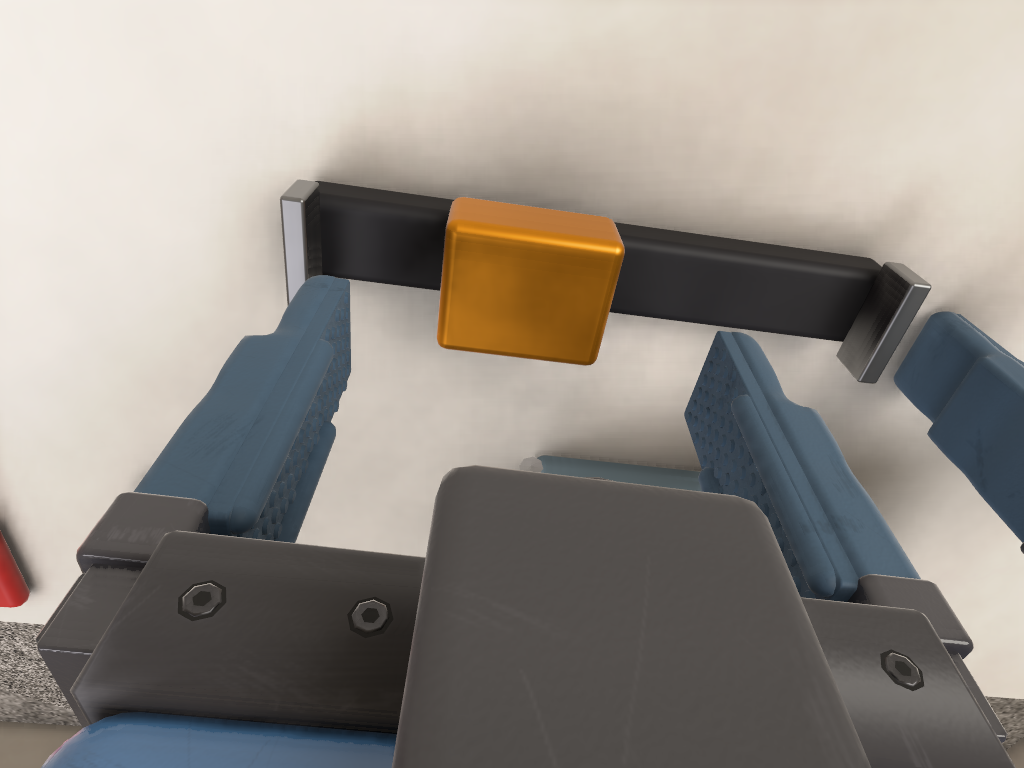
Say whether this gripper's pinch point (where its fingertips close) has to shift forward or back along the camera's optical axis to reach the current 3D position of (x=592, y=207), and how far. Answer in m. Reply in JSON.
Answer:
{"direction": "forward", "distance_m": 0.020}

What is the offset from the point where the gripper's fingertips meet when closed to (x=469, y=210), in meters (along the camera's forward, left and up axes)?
(-0.008, 0.015, 0.034)

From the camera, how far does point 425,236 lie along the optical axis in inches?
6.56

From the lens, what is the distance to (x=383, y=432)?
22.5 centimetres

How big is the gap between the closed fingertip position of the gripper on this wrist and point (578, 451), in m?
0.083

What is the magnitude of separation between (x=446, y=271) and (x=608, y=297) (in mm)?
41

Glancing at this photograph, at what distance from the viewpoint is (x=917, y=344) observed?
7.87 inches

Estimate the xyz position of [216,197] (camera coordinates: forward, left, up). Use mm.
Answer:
(175, 85, 54)

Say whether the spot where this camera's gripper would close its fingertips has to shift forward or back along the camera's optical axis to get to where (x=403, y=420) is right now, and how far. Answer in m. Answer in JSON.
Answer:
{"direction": "forward", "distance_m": 0.064}

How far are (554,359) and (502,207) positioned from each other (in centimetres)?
4.2

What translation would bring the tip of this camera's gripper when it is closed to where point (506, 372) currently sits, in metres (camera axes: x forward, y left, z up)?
(0.052, 0.006, -0.005)

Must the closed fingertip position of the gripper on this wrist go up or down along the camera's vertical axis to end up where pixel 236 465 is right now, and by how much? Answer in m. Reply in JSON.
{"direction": "down", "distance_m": 0.021}

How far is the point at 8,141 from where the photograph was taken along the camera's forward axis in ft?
0.546

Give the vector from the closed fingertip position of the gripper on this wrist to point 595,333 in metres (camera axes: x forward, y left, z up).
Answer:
(0.001, -0.017, 0.005)

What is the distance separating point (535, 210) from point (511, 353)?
0.123 feet

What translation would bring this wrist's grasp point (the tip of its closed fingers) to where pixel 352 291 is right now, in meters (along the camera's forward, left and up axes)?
(0.034, 0.055, 0.021)

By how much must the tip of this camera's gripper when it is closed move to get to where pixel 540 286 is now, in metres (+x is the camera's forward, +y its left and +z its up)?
(-0.007, -0.003, 0.016)

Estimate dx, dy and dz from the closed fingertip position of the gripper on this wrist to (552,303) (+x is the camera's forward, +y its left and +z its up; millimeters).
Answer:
(-4, -6, 12)

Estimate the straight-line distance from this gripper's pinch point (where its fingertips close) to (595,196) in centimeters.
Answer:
5.3

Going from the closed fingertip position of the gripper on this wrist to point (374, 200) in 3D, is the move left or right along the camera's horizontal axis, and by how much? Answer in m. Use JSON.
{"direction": "left", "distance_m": 0.041}
